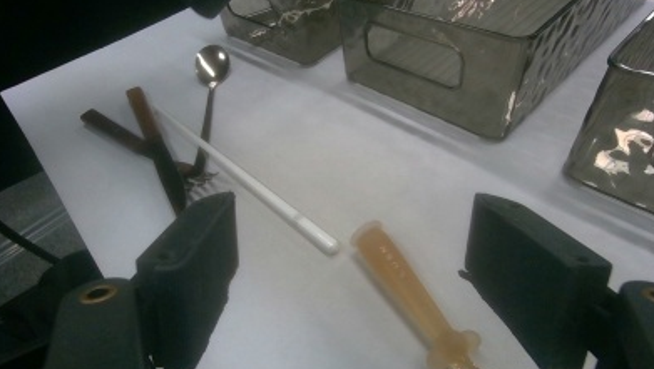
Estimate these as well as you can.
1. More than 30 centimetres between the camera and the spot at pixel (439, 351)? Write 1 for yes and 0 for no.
0
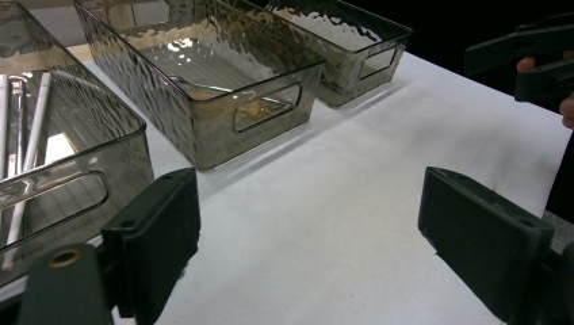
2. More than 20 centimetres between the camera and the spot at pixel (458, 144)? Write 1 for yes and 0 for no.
1
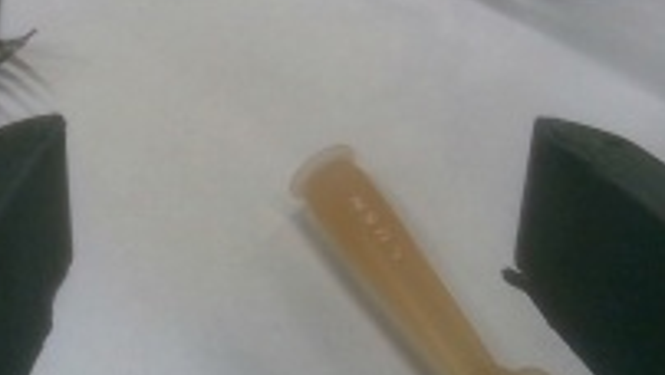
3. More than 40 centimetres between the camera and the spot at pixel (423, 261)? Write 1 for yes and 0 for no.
0
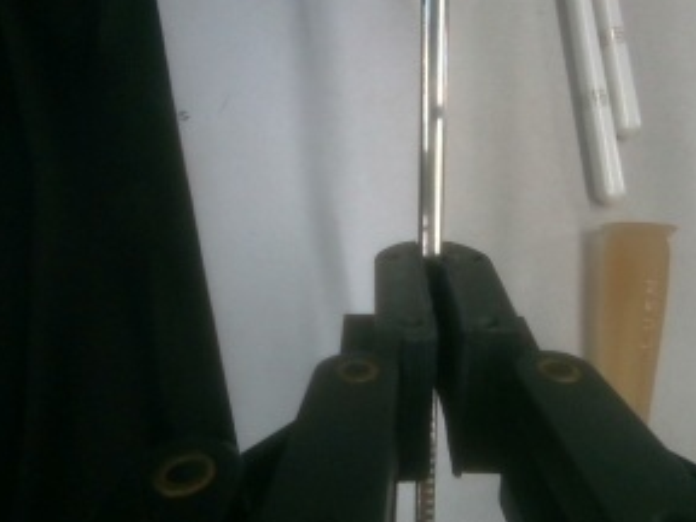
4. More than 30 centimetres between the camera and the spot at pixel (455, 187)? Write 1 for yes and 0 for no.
0
